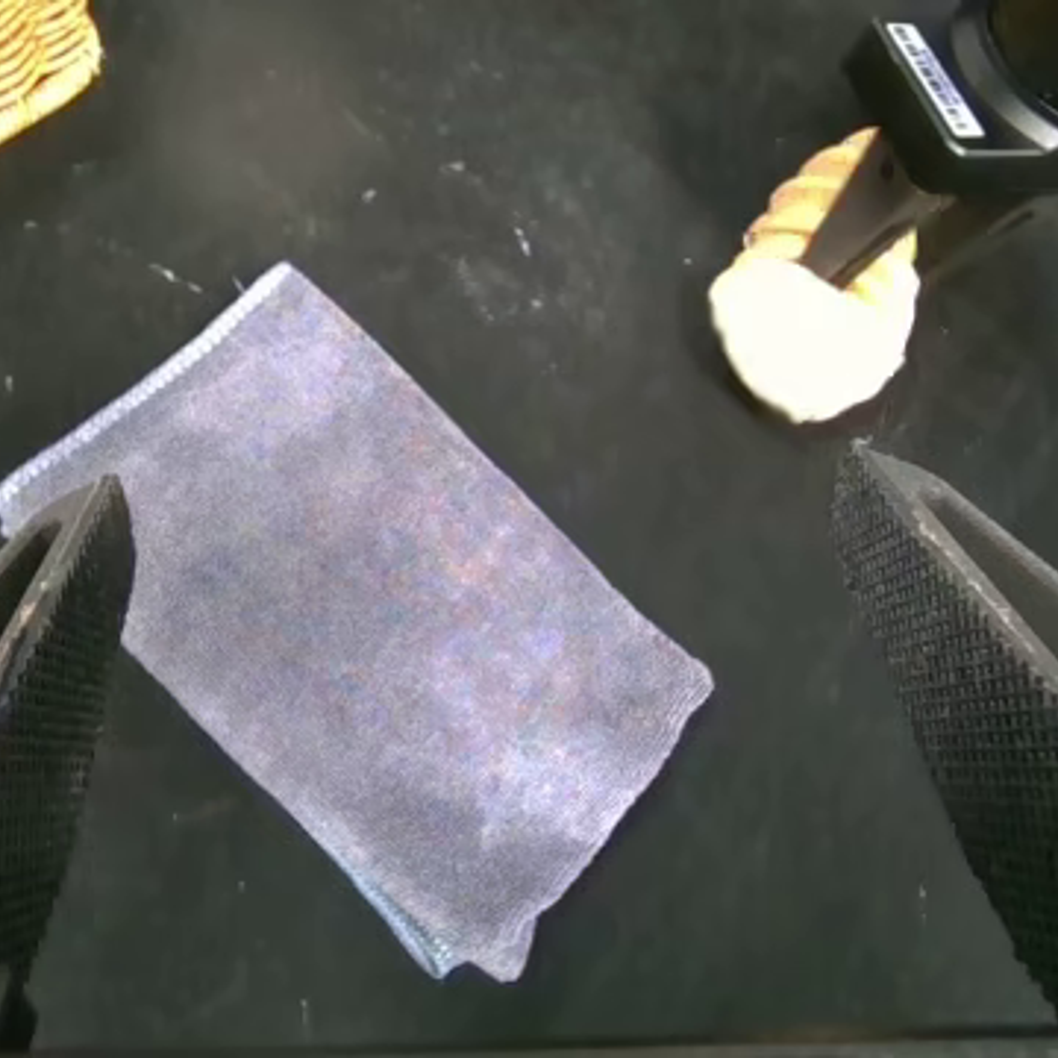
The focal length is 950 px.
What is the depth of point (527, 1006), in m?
0.240
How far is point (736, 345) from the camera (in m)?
0.312
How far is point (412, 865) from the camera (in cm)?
23.9
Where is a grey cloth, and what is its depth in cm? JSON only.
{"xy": [407, 656], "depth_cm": 25.6}
